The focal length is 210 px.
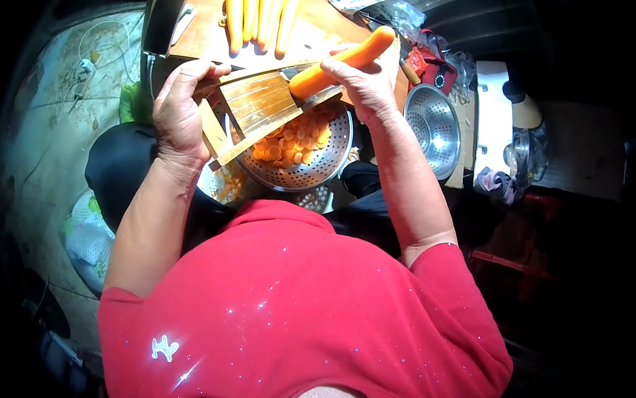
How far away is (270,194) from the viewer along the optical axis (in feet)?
2.407

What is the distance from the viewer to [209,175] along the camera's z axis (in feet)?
1.954

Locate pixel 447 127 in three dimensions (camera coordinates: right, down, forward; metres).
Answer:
(0.573, -0.312, 0.768)

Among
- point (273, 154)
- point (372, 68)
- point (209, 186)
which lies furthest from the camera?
point (209, 186)

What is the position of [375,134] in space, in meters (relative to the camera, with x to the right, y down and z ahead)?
(0.080, -0.089, 0.275)

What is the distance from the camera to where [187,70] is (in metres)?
0.141

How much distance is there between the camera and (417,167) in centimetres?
25.8

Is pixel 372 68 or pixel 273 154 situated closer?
pixel 372 68

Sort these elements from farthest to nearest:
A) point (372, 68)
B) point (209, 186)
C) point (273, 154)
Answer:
point (209, 186) > point (273, 154) > point (372, 68)

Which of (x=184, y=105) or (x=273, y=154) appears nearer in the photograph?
(x=184, y=105)

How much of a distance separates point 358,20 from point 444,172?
651 millimetres

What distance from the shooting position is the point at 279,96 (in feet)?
0.951

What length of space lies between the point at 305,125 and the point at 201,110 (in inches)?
14.42

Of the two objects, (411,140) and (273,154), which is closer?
(411,140)

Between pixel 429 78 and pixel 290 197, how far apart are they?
72.9 cm

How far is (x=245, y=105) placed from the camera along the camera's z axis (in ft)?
0.762

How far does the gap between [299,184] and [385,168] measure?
0.942 ft

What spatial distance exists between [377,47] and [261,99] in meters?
0.167

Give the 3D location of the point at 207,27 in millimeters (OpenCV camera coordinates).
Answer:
(-260, -395, 316)

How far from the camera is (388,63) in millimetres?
492

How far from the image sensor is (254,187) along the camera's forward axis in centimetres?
70.0

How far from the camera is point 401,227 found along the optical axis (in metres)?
0.299

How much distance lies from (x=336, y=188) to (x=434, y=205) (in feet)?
1.972
